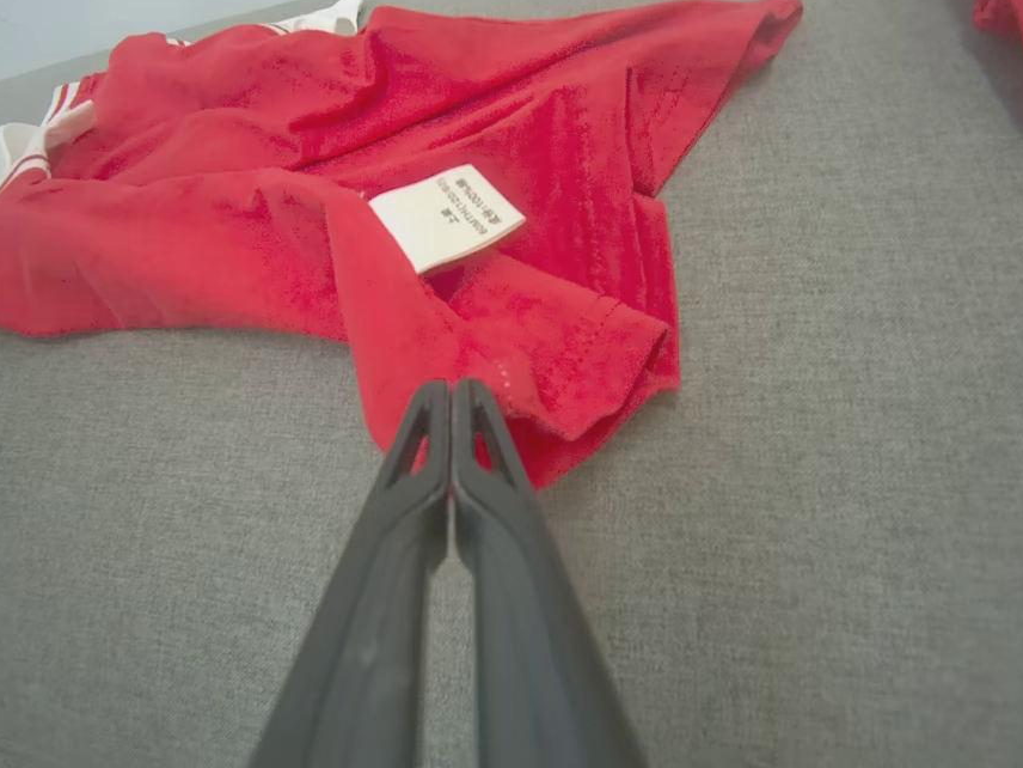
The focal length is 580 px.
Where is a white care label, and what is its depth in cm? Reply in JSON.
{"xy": [448, 213], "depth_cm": 15.4}
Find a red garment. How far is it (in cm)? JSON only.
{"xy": [198, 221], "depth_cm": 20.6}
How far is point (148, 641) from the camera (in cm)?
16.4
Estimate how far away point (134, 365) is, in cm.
21.3
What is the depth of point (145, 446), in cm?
19.3
